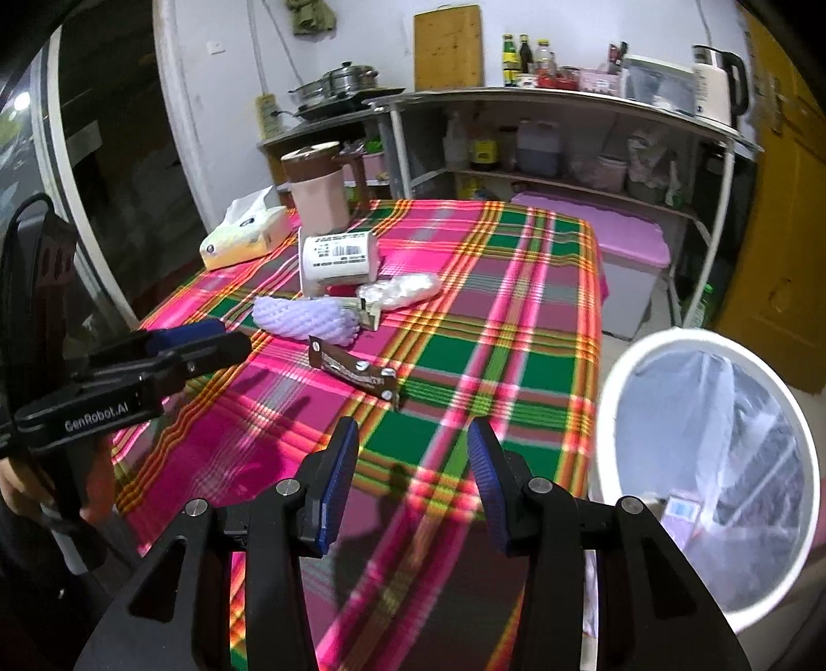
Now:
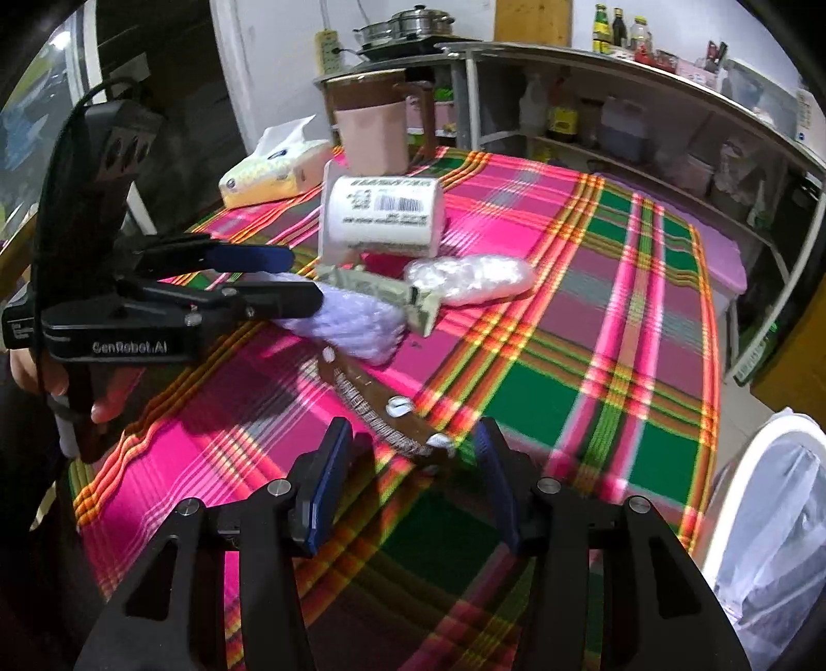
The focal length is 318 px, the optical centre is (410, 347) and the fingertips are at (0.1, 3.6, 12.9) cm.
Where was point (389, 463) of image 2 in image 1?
[362, 400]
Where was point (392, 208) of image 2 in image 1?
[343, 253]
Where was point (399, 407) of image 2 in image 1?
[362, 365]
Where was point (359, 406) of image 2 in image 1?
[338, 369]
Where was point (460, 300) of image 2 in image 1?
[394, 305]
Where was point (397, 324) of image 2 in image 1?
[356, 324]
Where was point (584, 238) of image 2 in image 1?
[484, 251]
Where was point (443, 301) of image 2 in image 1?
[383, 307]
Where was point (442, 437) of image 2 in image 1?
[388, 370]
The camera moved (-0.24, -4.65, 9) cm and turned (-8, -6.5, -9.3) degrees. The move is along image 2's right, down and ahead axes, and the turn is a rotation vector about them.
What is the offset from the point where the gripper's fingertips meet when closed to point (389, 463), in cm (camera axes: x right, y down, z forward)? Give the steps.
Same point in image 1: (362, 400)
Lens distortion: small
With the camera's turn undone = (362, 400) rotated by (8, 6.5, 9.3) degrees = (395, 350)
Disparity in y = 350 - 463 = -113 px
Pixels from centre = 350 - 347 = 3 px
Depth = (focal length * move down - pixels from centre * move ahead) / disparity = (318 * (-4.65) - 3 * 9) / (-113) = (-1478.7 - 27) / (-113) = -1505.7 / (-113) = 13.3 cm
Right of the camera ≈ -1.0 cm
Down from the camera ≈ 5.2 cm
From the fingertips = (right, down, depth) - fingertips = (-1.0, 5.2, 13.3) - (0.1, 3.6, 12.9) = (-1.1, 1.6, 0.4) cm
Between the fingers? maybe
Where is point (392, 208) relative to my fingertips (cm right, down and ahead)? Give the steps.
Same point in image 1: (343, 253)
Lens distortion: too large to triangulate
Depth ≈ 15.3 cm
Right of the camera ≈ -0.9 cm
Down from the camera ≈ -7.2 cm
From the fingertips = (right, down, depth) - fingertips = (-0.9, -7.2, 15.3) - (0.1, 3.6, 12.9) = (-1.0, -10.8, 2.4) cm
Between the fingers? no
